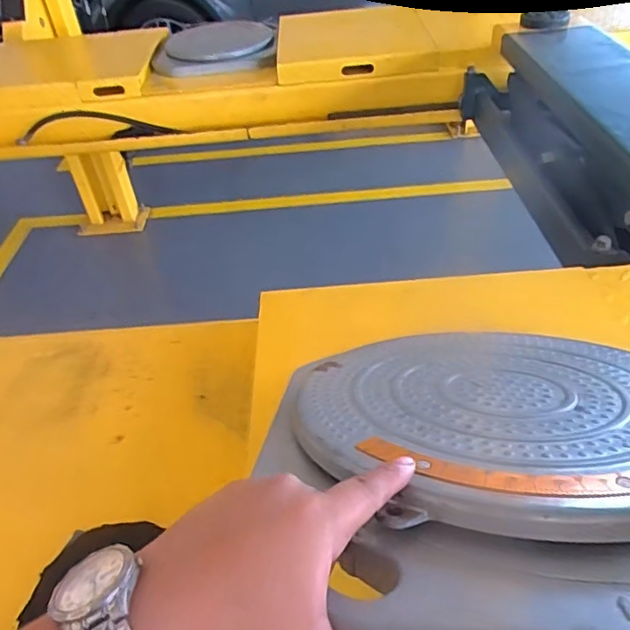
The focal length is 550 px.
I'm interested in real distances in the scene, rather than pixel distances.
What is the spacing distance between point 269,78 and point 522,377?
130.9cm

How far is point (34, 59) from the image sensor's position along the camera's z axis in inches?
76.03

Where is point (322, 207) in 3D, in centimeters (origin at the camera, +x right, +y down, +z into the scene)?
(3.9, -56.8, 293.6)

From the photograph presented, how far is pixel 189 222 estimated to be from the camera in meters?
2.87

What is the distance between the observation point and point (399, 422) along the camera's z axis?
397 millimetres

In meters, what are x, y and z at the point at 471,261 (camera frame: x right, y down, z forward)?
(0.790, -0.272, 2.801)

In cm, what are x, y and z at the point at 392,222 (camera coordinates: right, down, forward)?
(40.6, -48.4, 290.1)

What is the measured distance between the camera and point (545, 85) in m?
1.13

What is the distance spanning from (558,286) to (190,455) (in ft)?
1.63

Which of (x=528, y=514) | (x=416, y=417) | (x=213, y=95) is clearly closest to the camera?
(x=528, y=514)

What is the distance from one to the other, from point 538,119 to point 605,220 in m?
0.33

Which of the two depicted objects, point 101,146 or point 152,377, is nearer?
point 152,377

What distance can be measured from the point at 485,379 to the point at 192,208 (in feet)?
8.52

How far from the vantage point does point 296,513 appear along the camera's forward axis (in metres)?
0.26

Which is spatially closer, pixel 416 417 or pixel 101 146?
pixel 416 417

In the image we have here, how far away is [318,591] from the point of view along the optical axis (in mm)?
252

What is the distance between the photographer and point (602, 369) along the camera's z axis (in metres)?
0.47

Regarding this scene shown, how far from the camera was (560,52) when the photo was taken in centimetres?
118.2

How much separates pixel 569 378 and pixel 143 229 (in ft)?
8.64

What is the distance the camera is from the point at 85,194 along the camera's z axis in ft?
8.56

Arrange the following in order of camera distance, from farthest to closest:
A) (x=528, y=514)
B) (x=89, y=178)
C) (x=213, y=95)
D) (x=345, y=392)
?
(x=89, y=178)
(x=213, y=95)
(x=345, y=392)
(x=528, y=514)

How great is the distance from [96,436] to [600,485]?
552 mm

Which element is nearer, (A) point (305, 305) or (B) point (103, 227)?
(A) point (305, 305)
